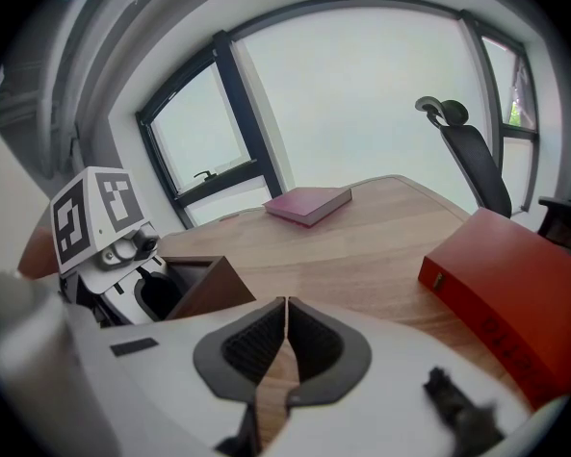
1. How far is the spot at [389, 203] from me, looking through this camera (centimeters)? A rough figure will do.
Roughly 28 centimeters
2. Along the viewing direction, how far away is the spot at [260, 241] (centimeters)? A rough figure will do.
Roughly 33 centimeters
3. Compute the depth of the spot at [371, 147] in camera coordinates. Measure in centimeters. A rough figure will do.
Roughly 69 centimeters
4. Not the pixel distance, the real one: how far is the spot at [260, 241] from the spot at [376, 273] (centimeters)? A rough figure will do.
Roughly 24 centimeters
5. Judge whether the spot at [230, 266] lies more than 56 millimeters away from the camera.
Yes
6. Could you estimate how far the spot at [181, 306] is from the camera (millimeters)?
Roughly 79 millimeters
